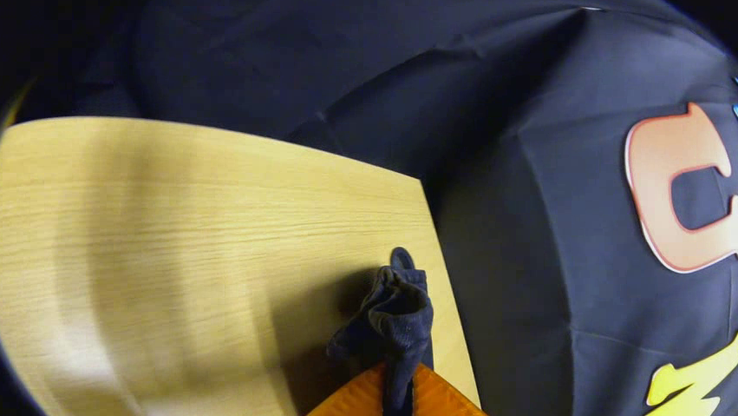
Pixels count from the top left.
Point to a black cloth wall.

(561, 241)

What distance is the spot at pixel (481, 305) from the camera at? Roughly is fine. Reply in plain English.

Seen from the camera, the spot at pixel (481, 305) lies at a depth of 41 centimetres.

